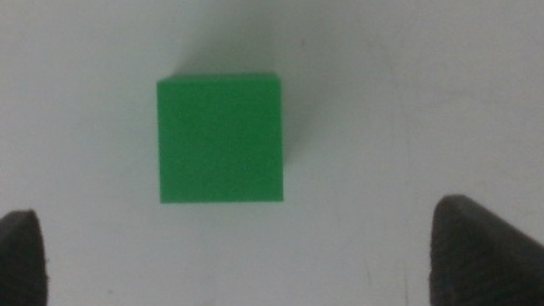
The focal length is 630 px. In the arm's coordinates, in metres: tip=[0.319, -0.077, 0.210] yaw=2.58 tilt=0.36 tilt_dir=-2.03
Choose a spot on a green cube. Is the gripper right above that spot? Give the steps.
Green cube: pixel (222, 136)
Spot straight below the gripper: (253, 158)
Gap right in the picture: about -0.012 m
Gap up in the picture: about 0.009 m
Picture right, in the arm's axes = (cos(yaw), sin(yaw)) = (cos(2.58), sin(2.58)) = (-0.846, 0.533)
Picture up, in the arm's axes = (-sin(yaw), cos(yaw)) = (-0.533, -0.846)
Move = gap right * picture right + gap up * picture up = -0.012 * (-0.846, 0.533) + 0.009 * (-0.533, -0.846) = (0.005, -0.014) m
Goal = tip + move = (0.319, -0.077) + (0.005, -0.014) = (0.324, -0.091) m
Distance to move = sqrt(0.005^2 + (-0.014)^2) = 0.015 m
Lined up (within 0.02 m)? 0.015 < 0.02, so yes
